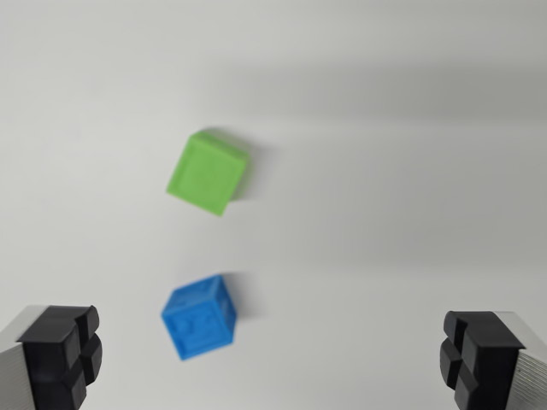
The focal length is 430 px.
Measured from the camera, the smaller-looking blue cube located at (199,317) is 16.0 inches away.
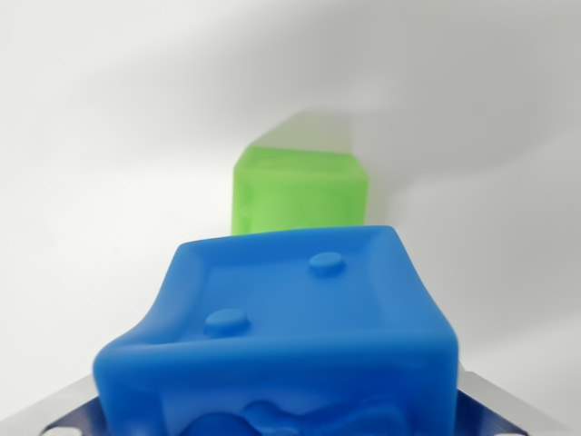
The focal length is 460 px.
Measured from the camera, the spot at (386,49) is 8.3 inches away.
